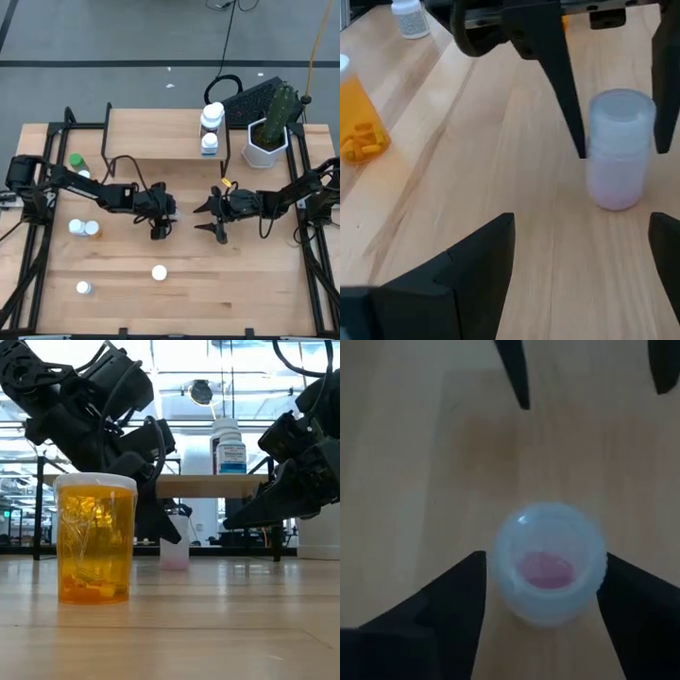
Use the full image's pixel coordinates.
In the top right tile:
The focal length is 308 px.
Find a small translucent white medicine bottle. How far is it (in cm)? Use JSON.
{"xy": [618, 150], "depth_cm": 14.7}
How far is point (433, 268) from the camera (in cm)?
6.6
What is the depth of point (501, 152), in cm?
22.1
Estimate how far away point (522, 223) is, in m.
0.177
